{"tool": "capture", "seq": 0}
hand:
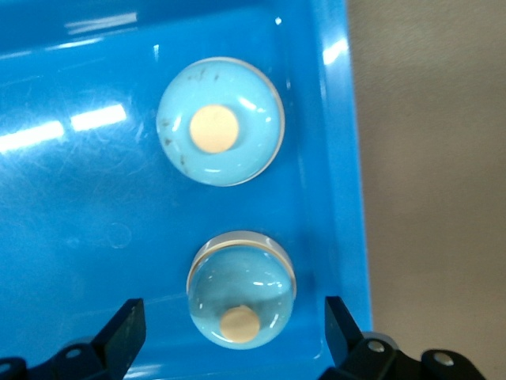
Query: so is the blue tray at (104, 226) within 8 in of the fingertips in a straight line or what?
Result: yes
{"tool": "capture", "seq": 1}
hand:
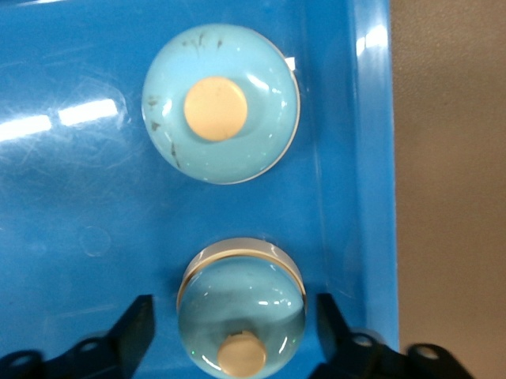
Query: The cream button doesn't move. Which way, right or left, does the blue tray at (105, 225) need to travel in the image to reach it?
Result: right
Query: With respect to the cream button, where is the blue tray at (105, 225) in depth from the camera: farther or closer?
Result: farther
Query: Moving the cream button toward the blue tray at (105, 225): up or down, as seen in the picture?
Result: down
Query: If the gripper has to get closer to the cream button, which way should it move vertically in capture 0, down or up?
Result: up
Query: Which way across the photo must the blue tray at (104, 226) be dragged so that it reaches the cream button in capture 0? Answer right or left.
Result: right
